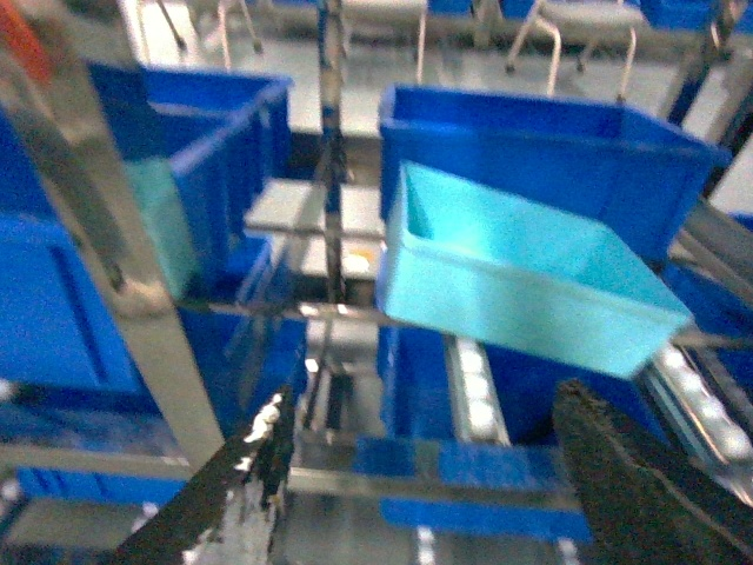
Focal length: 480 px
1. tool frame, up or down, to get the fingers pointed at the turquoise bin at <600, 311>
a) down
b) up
a
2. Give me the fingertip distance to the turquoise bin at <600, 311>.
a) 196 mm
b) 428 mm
b
